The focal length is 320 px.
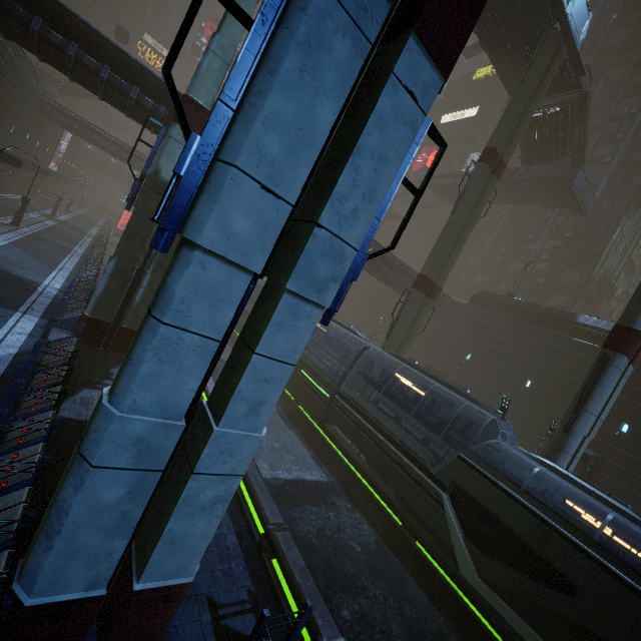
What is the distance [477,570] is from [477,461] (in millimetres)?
3028

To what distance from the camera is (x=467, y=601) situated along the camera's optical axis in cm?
1051

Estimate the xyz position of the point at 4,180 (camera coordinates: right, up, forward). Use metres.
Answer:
(-35.46, 15.68, 35.97)

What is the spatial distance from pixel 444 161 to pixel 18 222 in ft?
187

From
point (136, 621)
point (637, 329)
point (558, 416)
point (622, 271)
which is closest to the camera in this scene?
point (136, 621)

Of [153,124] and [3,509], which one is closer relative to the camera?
[3,509]

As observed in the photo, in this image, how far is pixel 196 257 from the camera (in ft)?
11.3

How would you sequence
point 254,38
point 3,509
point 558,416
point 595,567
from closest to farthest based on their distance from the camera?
point 254,38
point 3,509
point 595,567
point 558,416

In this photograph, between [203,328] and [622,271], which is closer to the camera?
[203,328]

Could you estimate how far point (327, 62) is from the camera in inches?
136

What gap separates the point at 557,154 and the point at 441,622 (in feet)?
112

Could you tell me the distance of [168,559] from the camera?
14.5ft

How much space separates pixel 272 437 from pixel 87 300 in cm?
1084

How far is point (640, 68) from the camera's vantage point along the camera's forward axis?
36875 mm

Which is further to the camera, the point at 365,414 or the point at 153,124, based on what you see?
the point at 153,124

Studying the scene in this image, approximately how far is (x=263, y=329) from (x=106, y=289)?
434 inches

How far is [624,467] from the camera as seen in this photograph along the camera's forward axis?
67.1 ft

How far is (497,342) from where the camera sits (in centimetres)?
2872

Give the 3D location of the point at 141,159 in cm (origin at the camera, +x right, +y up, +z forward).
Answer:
(-2315, 2081, 4150)

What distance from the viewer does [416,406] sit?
1335cm

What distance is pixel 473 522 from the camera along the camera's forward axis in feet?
32.9

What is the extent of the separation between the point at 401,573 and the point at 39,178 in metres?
63.4

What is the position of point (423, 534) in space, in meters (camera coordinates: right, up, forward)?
(3.64, -7.58, 11.37)
